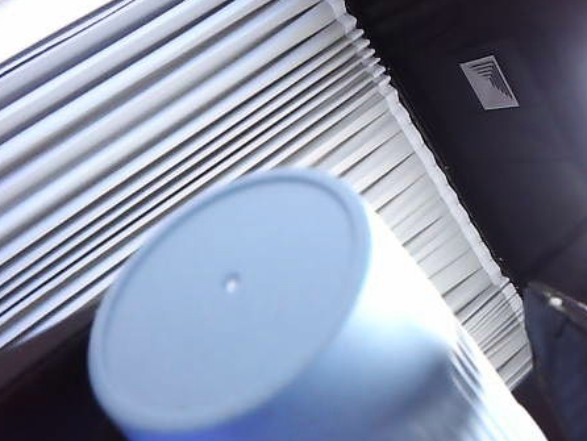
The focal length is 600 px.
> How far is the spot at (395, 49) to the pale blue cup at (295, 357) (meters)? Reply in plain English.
Straight-line distance, the spot at (395, 49) to the pale blue cup at (295, 357): 3.111 m.
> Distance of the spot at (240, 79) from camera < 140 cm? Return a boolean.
false
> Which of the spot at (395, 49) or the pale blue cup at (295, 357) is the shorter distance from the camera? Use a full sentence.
Between the spot at (395, 49) and the pale blue cup at (295, 357), the one closer to the camera is the pale blue cup at (295, 357).
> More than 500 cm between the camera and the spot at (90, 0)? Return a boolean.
false
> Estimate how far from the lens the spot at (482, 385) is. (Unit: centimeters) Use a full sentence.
From the lens, the spot at (482, 385) is about 11.1 cm away.
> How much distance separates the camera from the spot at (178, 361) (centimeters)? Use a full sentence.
The distance between the lens and the spot at (178, 361) is 9.5 cm.
